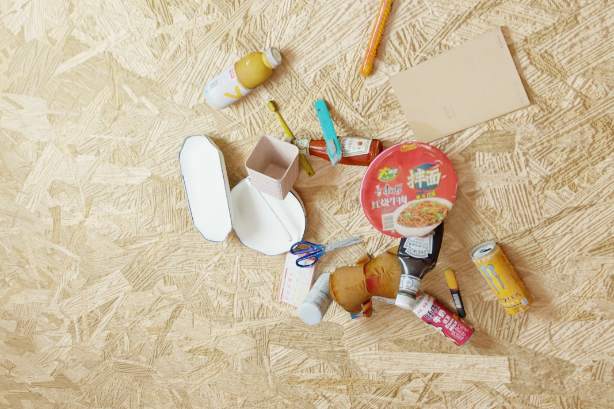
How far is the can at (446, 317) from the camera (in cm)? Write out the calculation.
Edge pixels: (416, 300), (469, 339)
True size parallel to the image plane: about 14.5 cm
Size in pixels = sqrt((469 - 416)^2 + (339 - 300)^2) = 66 px
Focal length: about 530 px
Depth = focal length * true size / size in pixels = 530 * 14.5 / 66 = 116.4 cm
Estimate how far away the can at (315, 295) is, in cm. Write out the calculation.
Edge pixels: (330, 273), (300, 318)
True size parallel to the image plane: about 12.6 cm
Size in pixels = sqrt((330 - 300)^2 + (318 - 273)^2) = 54 px
Depth = focal length * true size / size in pixels = 530 * 12.6 / 54 = 123.7 cm
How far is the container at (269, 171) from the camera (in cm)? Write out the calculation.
Edge pixels: (283, 140), (262, 193)
True size parallel to the image plane: about 12.0 cm
Size in pixels = sqrt((283 - 262)^2 + (193 - 140)^2) = 57 px
Depth = focal length * true size / size in pixels = 530 * 12.0 / 57 = 111.6 cm
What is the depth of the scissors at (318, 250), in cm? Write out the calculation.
Edge pixels: (296, 265), (360, 235)
True size parallel to the image plane: about 16.2 cm
Size in pixels = sqrt((360 - 296)^2 + (265 - 235)^2) = 71 px
Depth = focal length * true size / size in pixels = 530 * 16.2 / 71 = 120.9 cm
